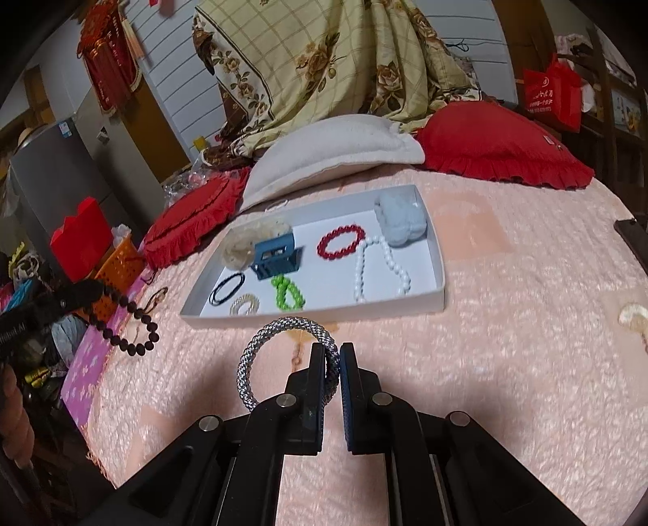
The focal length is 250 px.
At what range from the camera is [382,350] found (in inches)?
8.51

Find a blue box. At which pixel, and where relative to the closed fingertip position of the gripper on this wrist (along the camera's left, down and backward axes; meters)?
[278, 254], offset (0.068, -0.082, -0.212)

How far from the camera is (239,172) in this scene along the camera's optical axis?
907 millimetres

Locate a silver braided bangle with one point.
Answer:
(256, 345)

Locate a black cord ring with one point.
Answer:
[227,288]

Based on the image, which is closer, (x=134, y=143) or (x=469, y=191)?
(x=469, y=191)

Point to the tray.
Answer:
(439,278)

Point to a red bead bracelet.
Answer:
(341, 241)

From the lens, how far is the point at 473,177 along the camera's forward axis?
1.140 ft

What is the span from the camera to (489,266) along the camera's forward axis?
0.748 ft

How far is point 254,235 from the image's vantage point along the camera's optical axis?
353mm

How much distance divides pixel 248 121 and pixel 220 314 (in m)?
1.00

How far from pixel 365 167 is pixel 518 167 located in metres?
0.29

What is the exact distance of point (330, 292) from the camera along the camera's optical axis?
0.932ft

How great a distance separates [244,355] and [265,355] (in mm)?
133

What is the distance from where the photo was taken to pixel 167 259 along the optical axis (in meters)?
0.52

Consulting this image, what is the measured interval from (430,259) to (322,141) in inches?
13.13

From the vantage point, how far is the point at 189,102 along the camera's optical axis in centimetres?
91.2

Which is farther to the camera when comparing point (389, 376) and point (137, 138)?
point (137, 138)

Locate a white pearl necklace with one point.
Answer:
(380, 266)

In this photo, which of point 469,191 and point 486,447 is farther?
point 469,191

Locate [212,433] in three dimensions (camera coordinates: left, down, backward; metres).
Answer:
(0.035, 0.044, -0.061)

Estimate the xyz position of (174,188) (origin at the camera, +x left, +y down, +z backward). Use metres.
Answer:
(0.653, -0.428, -0.872)
